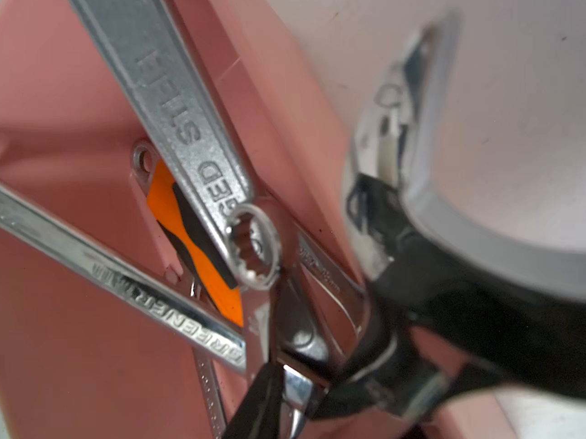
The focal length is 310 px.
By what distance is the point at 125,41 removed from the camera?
0.087 m

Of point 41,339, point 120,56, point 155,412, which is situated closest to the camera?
point 120,56

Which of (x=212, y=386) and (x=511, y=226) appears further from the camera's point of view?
(x=212, y=386)

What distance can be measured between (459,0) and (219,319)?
15.0cm

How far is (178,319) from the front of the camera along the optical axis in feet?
0.390

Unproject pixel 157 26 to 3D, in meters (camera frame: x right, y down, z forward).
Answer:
(-0.037, -0.050, 0.086)

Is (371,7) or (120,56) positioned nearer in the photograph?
(120,56)

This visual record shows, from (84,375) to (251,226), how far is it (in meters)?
0.118

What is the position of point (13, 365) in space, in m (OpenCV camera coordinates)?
(-0.112, 0.054, 0.134)

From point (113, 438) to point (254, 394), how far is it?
0.355ft

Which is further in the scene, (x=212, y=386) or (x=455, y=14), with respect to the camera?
(x=212, y=386)

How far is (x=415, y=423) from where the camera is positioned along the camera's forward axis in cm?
6.2

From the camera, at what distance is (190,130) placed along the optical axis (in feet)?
0.305

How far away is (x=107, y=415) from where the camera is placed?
0.493ft

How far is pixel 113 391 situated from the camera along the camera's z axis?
0.510 feet

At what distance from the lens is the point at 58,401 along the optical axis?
5.50 inches

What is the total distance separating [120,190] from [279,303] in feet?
0.466

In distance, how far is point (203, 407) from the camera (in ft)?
0.601

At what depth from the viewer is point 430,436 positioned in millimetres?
65

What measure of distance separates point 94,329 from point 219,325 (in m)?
0.084

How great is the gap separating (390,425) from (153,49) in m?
0.106

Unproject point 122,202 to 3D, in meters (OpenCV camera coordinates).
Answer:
(-0.103, -0.010, 0.193)

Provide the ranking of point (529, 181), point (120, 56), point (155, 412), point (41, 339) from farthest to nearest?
point (155, 412)
point (41, 339)
point (529, 181)
point (120, 56)
